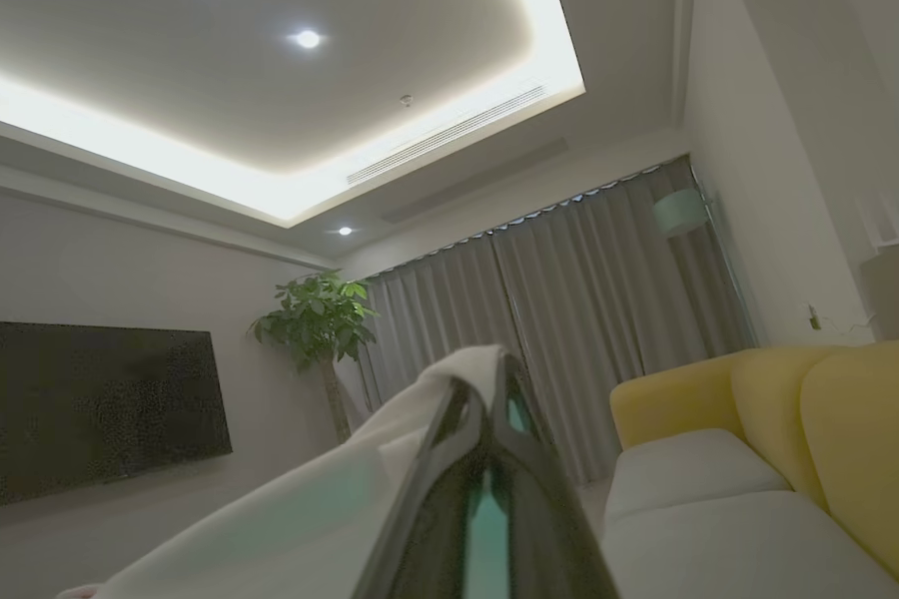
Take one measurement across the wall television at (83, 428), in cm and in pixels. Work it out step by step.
Actual span ≈ 70.3 cm
Opposite edges: (70, 326), (91, 485)
Span in the image = √((91 − 70)² + (485 − 326)²) = 160 px
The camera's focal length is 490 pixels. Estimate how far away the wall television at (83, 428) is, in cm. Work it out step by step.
Depth = focal length × actual span ÷ span in the image = 490 × 70.3 ÷ 160 = 215.3 cm
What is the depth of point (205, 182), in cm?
288.6
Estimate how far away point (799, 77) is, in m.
1.513
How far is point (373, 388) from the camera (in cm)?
418.1
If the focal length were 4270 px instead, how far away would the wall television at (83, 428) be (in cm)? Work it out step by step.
Depth = focal length × actual span ÷ span in the image = 4270 × 70.3 ÷ 160 = 1876.1 cm
